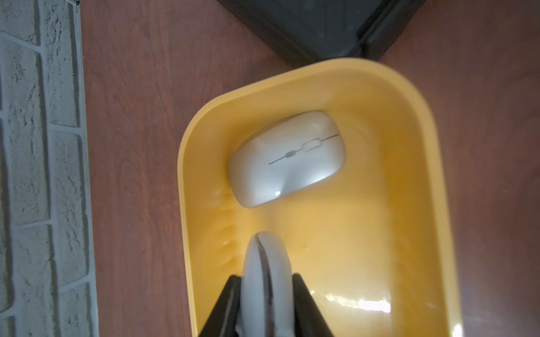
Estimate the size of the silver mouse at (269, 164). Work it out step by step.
True size ≈ 11.2 cm
Endpoints: (229, 182), (340, 134)
Apparent size = √((340 − 229)² + (182 − 134)²) = 121 px
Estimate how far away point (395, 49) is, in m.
0.157
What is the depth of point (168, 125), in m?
0.249
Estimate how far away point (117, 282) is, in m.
0.290
